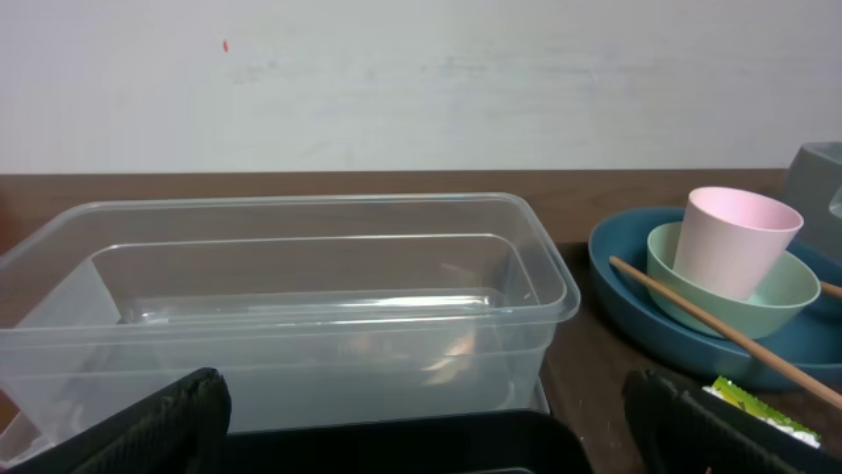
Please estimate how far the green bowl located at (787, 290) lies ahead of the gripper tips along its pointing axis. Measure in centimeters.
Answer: 20.9 cm
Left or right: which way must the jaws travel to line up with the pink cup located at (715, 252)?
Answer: right
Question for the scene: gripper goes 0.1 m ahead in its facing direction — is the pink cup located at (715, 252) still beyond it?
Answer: yes
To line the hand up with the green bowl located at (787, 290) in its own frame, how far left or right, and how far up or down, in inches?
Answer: right 11.2 in and down 4.3 in
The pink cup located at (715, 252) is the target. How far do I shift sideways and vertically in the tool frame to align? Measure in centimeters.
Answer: right 22.0 cm and down 7.9 cm
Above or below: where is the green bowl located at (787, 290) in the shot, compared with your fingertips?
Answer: above
